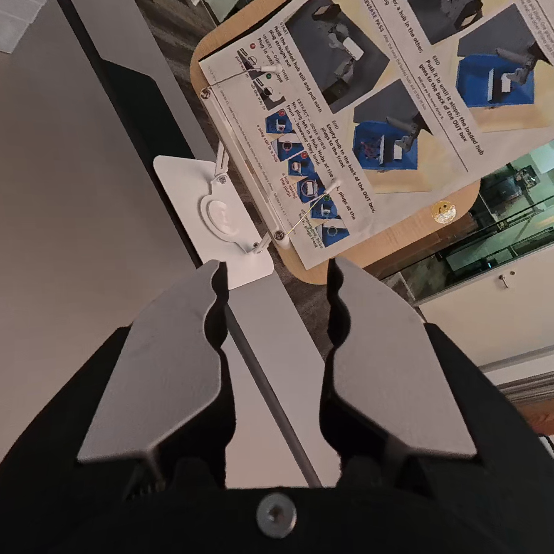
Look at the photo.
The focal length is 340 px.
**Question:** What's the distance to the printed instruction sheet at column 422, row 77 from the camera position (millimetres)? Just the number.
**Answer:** 359

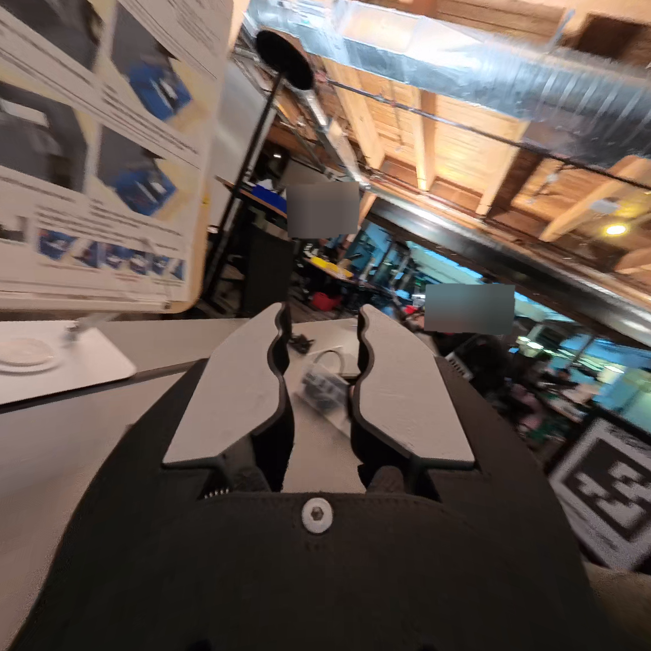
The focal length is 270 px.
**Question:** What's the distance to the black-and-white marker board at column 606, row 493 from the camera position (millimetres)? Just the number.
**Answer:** 626

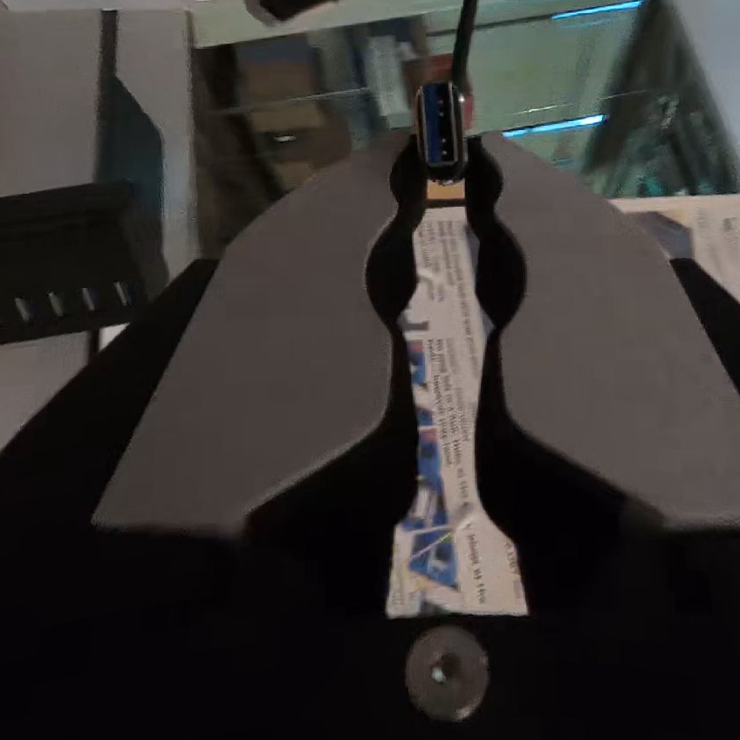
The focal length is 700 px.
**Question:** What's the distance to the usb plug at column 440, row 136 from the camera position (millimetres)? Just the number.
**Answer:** 110

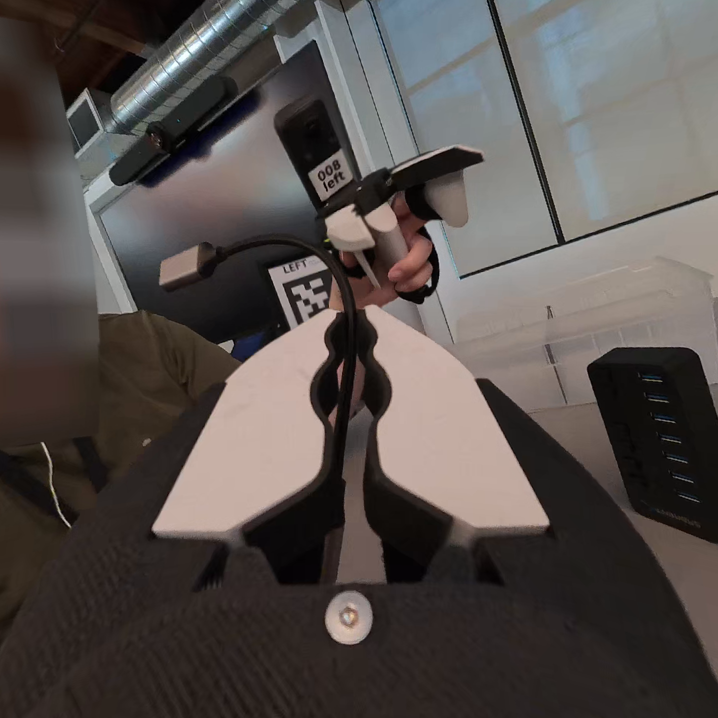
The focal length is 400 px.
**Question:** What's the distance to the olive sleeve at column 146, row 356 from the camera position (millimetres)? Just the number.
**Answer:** 528

